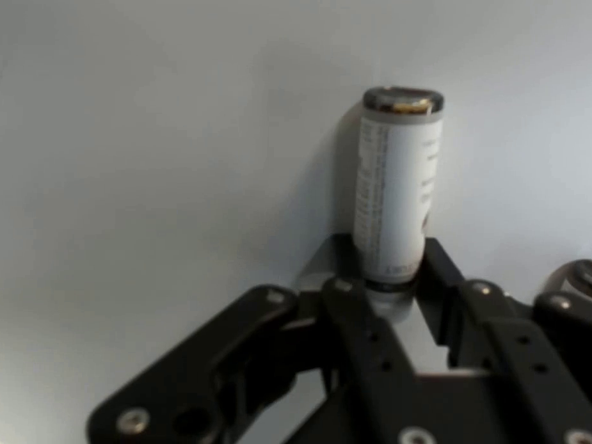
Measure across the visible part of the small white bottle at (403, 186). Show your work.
Actual span ~ 2.4 cm
Edge pixels: (357, 182), (432, 189)
Span in the image = sqrt((432 - 357)**2 + (189 - 182)**2) = 75 px
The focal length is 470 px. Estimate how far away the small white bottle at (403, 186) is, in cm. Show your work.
Distance = focal length * actual span / span in the image = 470 * 2.4 / 75 = 15.0 cm
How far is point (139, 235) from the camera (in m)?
0.163
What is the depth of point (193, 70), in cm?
14.1
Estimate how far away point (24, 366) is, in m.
0.182
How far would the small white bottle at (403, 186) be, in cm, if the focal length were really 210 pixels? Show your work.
Distance = focal length * actual span / span in the image = 210 * 2.4 / 75 = 6.7 cm
